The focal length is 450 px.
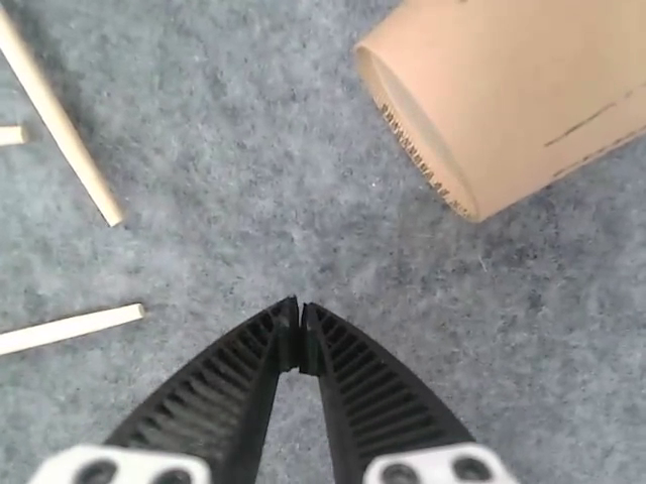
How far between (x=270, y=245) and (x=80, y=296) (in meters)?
0.06

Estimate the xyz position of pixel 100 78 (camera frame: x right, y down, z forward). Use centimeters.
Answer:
(-6.5, -4.6, 12.7)

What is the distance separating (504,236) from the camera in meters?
0.14

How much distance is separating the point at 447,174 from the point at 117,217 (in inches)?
3.65

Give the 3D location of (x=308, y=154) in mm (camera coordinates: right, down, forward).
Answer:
(-7, -26, 136)

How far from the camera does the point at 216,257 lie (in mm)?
135

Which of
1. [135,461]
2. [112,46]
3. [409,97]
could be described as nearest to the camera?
[135,461]

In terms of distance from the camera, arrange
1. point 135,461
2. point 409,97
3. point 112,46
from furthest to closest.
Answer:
1. point 112,46
2. point 409,97
3. point 135,461

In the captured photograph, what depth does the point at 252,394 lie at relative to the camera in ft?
0.29

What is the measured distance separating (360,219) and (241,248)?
3.7cm

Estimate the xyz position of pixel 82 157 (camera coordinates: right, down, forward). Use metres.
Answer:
(-0.067, -0.023, 0.122)

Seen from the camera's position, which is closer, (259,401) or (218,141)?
(259,401)

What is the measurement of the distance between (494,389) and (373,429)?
81 mm

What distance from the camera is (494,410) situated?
149mm

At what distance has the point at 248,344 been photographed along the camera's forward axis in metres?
0.11

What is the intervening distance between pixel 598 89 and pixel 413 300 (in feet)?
0.26

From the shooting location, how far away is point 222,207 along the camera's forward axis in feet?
0.44

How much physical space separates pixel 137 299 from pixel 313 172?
6.4cm

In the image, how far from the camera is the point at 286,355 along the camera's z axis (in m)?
0.11

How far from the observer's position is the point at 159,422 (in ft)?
0.27

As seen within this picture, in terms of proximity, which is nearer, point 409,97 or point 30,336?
point 409,97

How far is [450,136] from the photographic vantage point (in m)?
0.09

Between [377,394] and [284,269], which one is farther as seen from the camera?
[284,269]
